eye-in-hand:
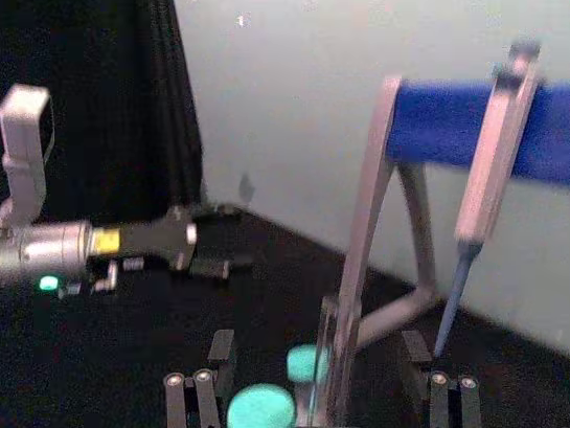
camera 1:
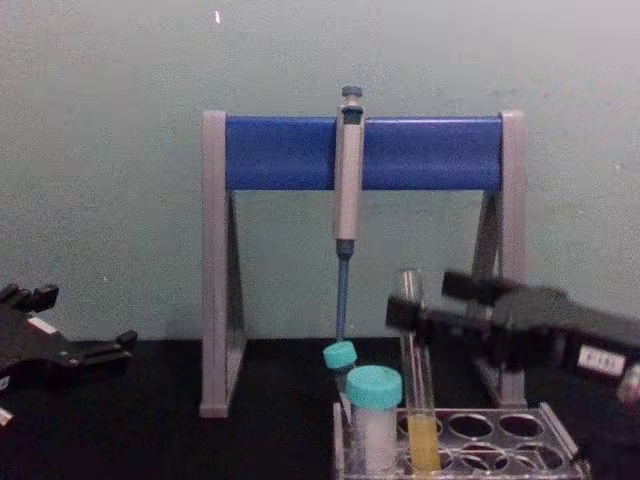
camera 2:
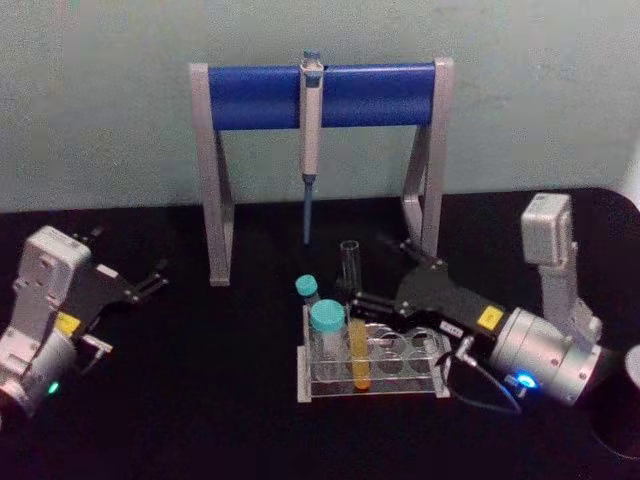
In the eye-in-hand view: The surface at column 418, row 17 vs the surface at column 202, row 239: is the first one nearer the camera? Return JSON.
{"value": true}

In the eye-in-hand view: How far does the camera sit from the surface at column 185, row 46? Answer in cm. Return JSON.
{"value_cm": 93.2}

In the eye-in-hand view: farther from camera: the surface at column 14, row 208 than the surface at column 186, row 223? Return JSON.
{"value": false}

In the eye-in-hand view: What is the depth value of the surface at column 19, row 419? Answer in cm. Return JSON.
{"value_cm": 37.5}

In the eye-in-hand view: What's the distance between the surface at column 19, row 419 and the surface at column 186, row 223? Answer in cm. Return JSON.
{"value_cm": 22.7}

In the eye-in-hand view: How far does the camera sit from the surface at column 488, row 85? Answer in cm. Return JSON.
{"value_cm": 30.9}

